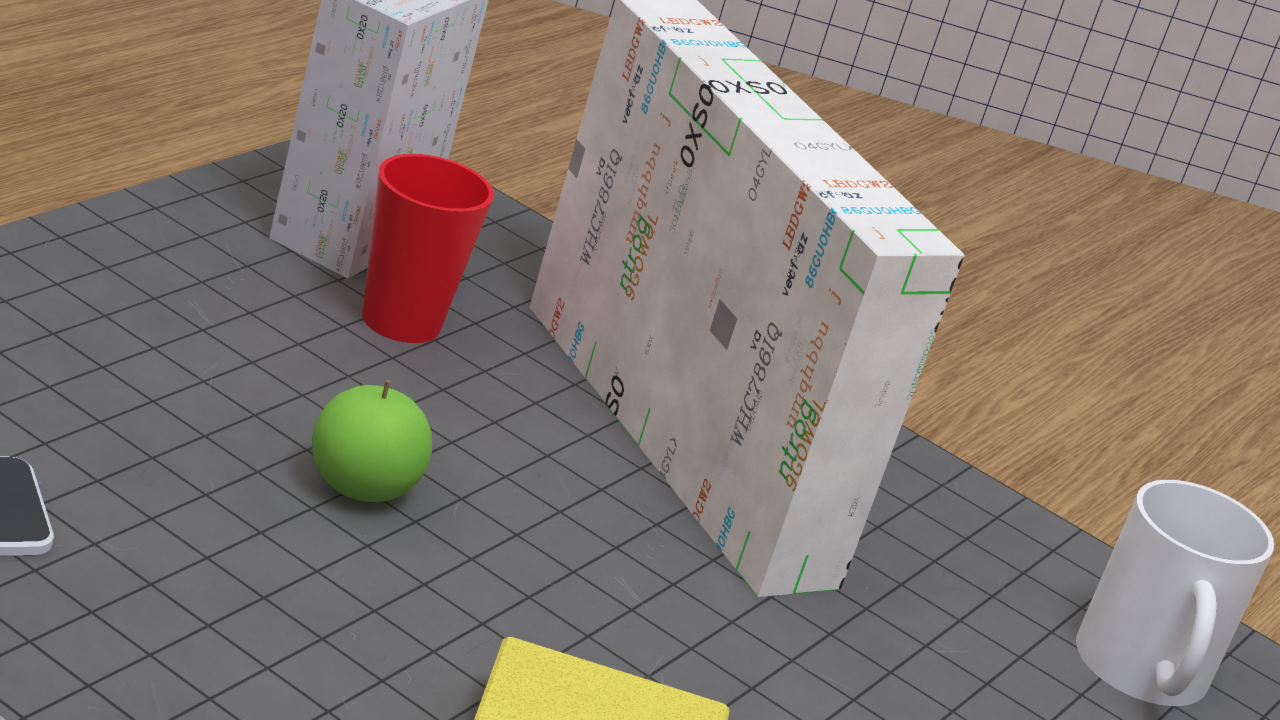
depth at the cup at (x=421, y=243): 1.43m.
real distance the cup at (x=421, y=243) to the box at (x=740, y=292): 0.20m.
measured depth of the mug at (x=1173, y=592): 1.32m.
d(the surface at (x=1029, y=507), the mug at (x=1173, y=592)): 0.19m.
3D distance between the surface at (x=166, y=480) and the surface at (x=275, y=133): 1.95m.
